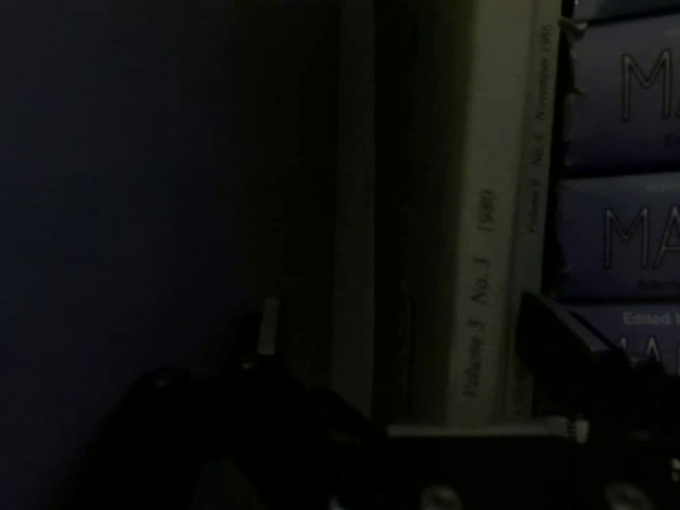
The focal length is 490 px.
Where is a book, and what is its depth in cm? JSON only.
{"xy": [664, 233], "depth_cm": 14.6}
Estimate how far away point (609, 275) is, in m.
0.153
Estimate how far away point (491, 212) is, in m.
0.155
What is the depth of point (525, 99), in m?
0.150
